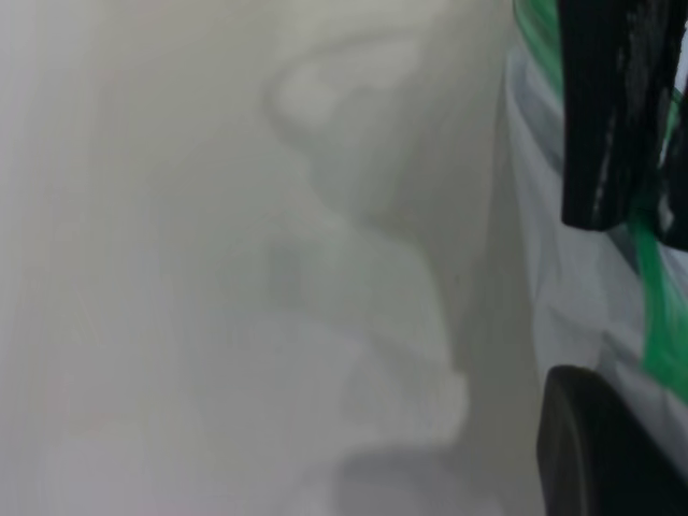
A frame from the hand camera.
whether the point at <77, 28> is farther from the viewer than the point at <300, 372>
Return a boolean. True
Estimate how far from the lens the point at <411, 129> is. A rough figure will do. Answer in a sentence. The scene depth at the point at <411, 129> is 238 mm.
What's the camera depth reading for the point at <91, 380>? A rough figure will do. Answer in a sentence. The point at <91, 380> lies at roughly 222 mm from the camera.
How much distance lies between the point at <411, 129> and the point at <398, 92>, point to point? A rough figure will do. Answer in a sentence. The straight-line distance between the point at <411, 129> and the point at <398, 92> is 16 mm.
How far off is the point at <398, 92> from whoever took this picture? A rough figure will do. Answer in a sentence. The distance from the camera to the point at <398, 92> comes out to 243 mm.
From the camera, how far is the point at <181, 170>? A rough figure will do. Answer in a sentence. The camera sees the point at <181, 170> at a depth of 244 mm.
